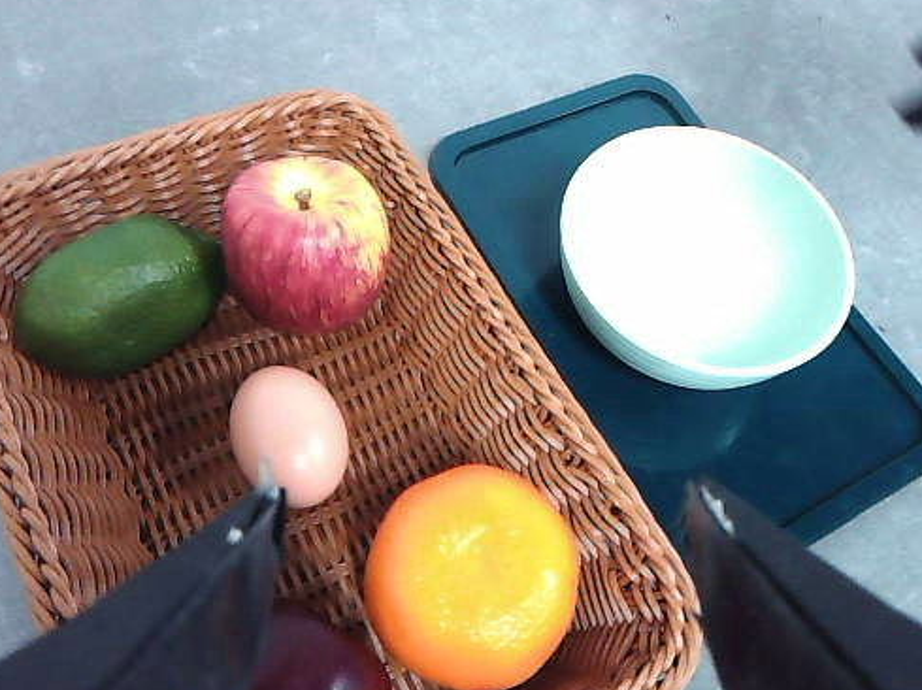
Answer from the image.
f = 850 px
Is it the dark red fruit or the egg that's farther from the camera?
the egg
Measure the width of the red-and-yellow apple from the image.
0.068 m
